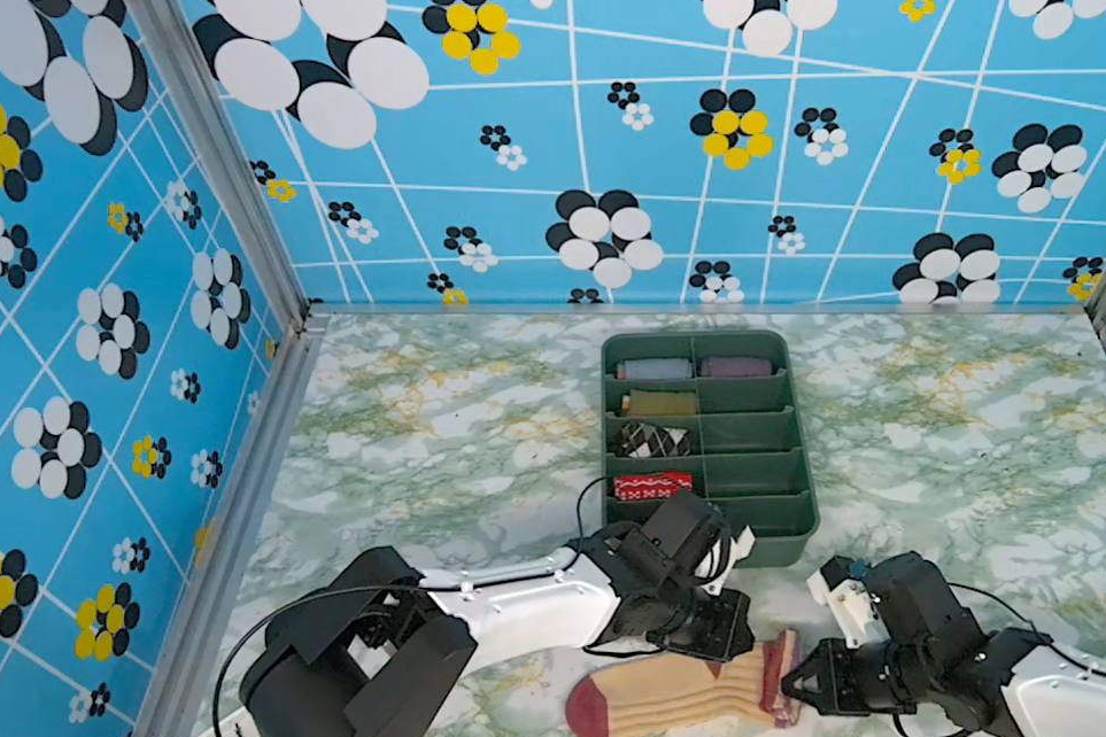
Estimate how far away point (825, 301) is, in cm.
126.2
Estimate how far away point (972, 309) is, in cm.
125.9
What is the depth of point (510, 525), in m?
1.00
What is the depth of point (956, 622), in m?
0.70
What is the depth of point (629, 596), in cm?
66.0
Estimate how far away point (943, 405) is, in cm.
111.7
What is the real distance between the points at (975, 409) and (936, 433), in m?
0.07
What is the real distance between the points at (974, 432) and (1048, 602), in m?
0.24
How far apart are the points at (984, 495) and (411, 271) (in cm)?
83.1
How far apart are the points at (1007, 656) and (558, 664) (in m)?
0.45
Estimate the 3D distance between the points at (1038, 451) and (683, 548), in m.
0.58
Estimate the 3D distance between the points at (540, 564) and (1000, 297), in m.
0.91
